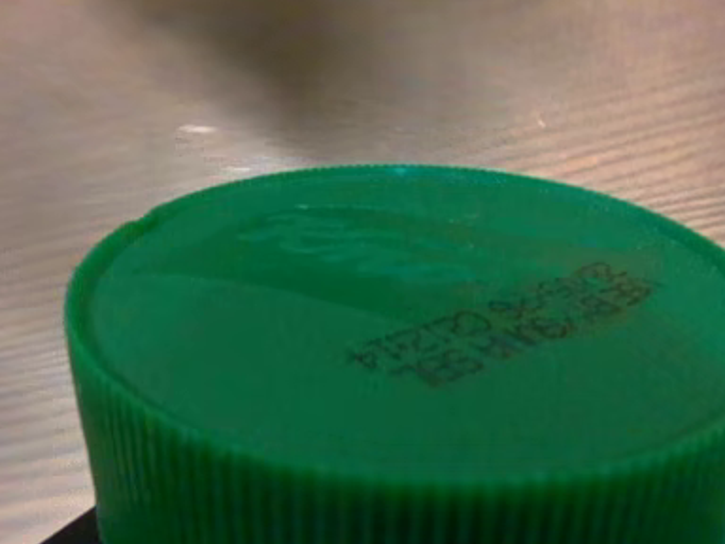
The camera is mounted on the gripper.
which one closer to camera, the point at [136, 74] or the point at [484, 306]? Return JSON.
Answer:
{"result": "point at [484, 306]"}
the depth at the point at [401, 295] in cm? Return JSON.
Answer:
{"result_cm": 7.3}
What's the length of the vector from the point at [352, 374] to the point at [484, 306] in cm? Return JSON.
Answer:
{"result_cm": 2.0}
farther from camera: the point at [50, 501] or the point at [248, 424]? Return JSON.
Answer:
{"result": "point at [50, 501]"}
